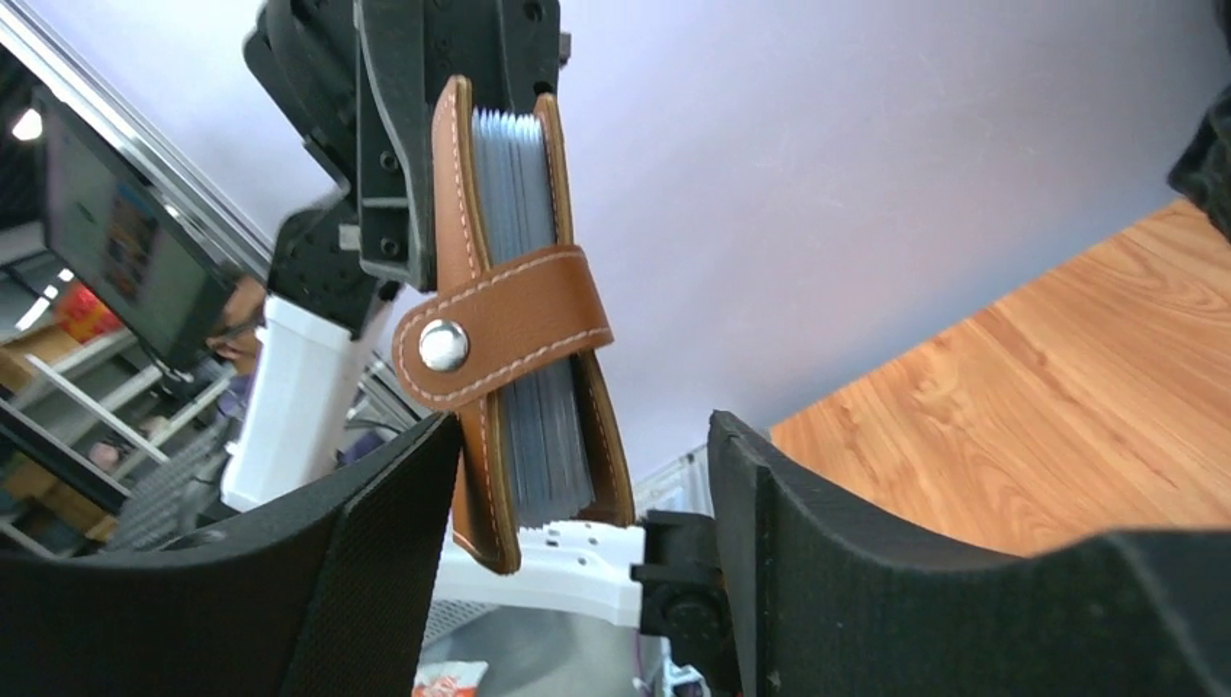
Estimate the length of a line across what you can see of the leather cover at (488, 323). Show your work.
Physical size ≈ 4.3 cm
Edges: (393, 346), (598, 297)
Apparent size = √((598 - 393)² + (346 - 297)²) = 211 px
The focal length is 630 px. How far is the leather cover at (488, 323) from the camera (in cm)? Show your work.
Depth = focal length × physical size / apparent size = 630 × 4.3 / 211 = 12.8 cm
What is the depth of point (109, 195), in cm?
54.0
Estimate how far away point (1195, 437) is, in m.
0.413
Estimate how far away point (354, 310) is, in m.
0.335
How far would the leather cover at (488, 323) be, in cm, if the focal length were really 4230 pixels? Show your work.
Depth = focal length × physical size / apparent size = 4230 × 4.3 / 211 = 86.2 cm
